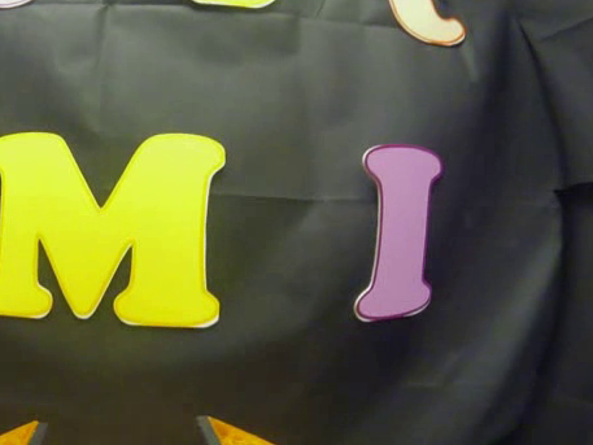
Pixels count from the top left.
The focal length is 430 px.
the camera and point (244, 417) less than 30 cm apart? No
Please tell me whether point (472, 186) or point (26, 64) is farther from the camera. Point (472, 186)
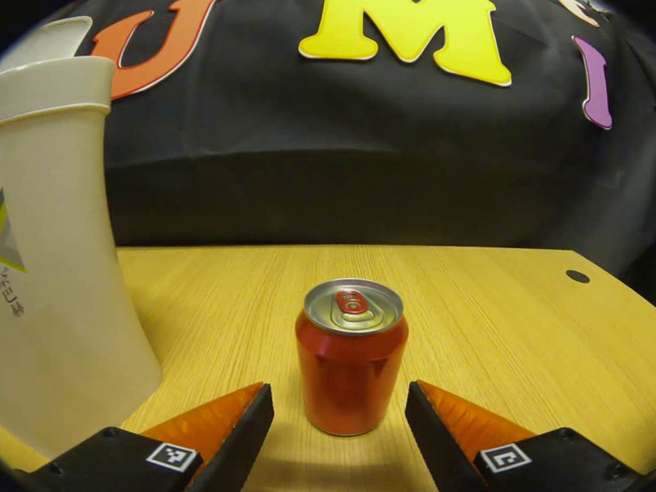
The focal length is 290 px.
the camera and the wooden desk at (510, 339) less than 40 cm apart? Yes
Please tell me whether point (474, 474) or point (253, 240) is farther from the camera. Point (253, 240)
